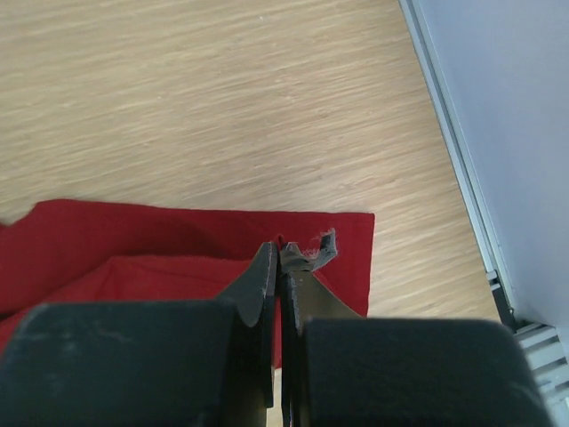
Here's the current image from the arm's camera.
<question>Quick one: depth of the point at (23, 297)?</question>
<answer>Estimated at 36.8 cm.</answer>
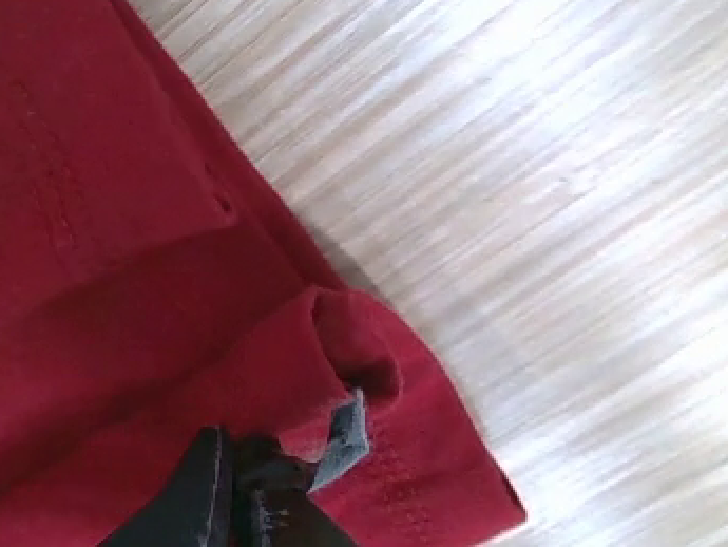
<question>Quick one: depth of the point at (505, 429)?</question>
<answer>Estimated at 19.1 cm.</answer>
